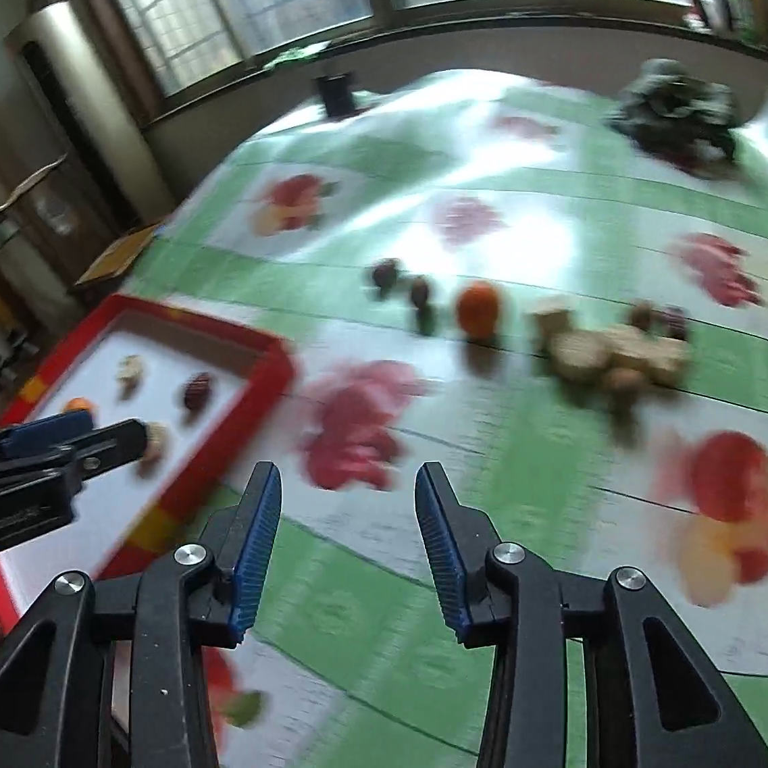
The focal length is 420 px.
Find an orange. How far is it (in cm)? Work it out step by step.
Location: (478, 306)
Opposite edges: (470, 339), (484, 281)
Apparent span = sqrt((484 - 470)^2 + (339 - 281)^2) = 60 px
Real span: about 3.4 cm
Depth = focal length * real span / apparent span = 420 * 3.4 / 60 = 23.8 cm
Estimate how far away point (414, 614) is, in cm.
15.4
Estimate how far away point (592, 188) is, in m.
0.310
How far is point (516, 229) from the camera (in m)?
0.300
